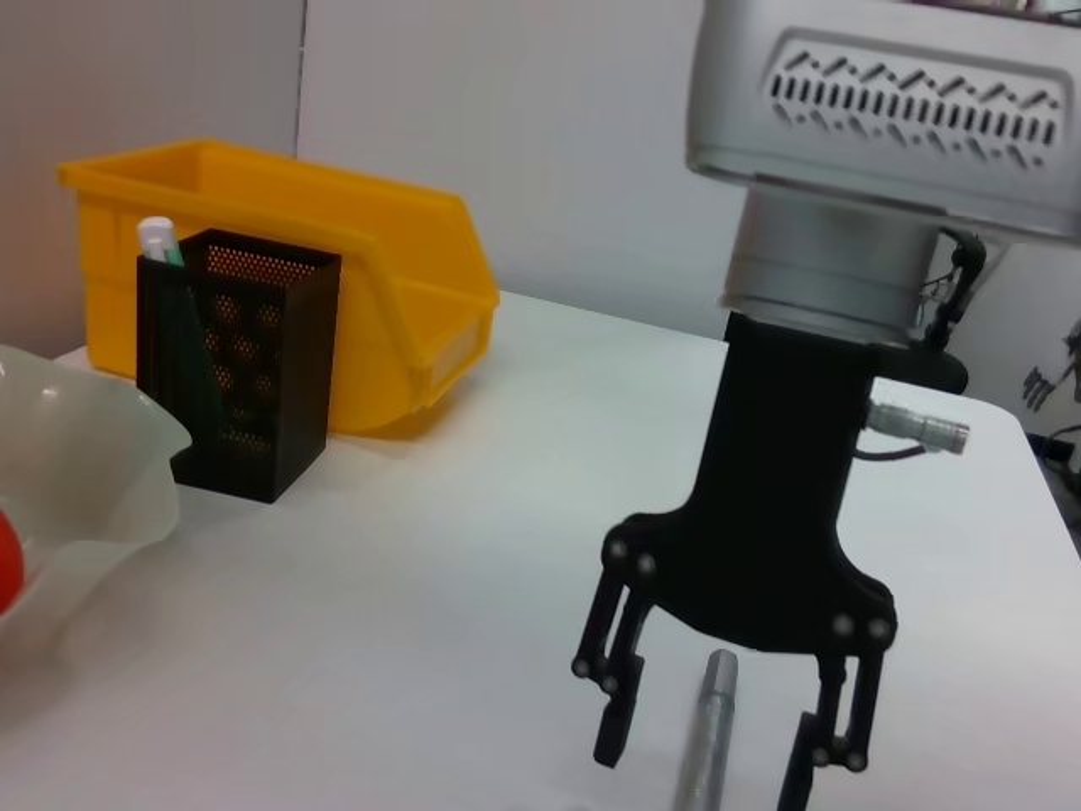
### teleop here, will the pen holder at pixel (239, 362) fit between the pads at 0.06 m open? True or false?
False.

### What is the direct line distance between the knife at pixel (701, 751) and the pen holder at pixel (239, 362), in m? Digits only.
0.26

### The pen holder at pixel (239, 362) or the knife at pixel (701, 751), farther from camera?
pen holder

